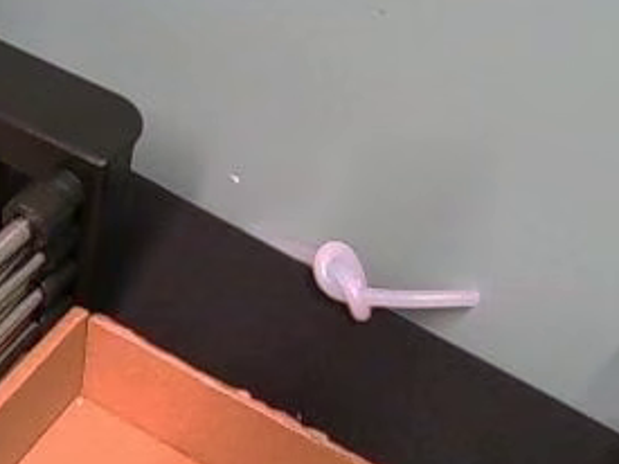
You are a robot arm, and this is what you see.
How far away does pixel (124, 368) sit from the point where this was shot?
~10.7 inches
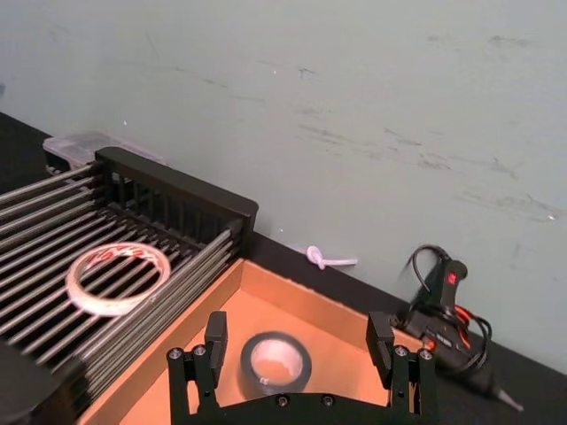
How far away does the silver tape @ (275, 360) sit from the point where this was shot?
~12.5 inches
